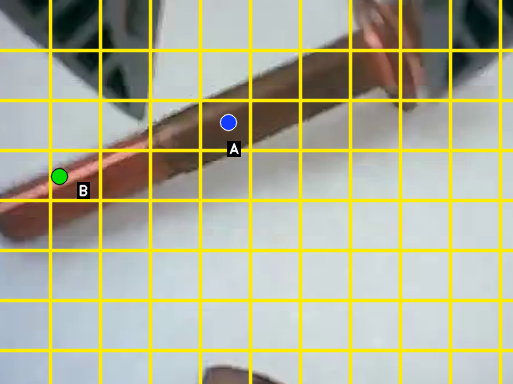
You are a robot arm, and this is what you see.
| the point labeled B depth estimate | 17 centimeters |
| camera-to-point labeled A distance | 16 centimeters |
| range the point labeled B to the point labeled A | 6 centimeters |
